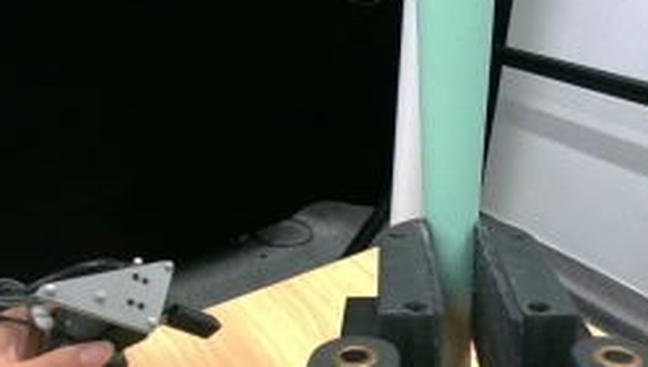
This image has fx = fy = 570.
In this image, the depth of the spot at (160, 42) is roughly 1.40m.
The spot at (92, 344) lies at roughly 0.39m from the camera.
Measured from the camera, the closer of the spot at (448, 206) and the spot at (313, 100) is the spot at (448, 206).
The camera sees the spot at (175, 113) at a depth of 1.48m.
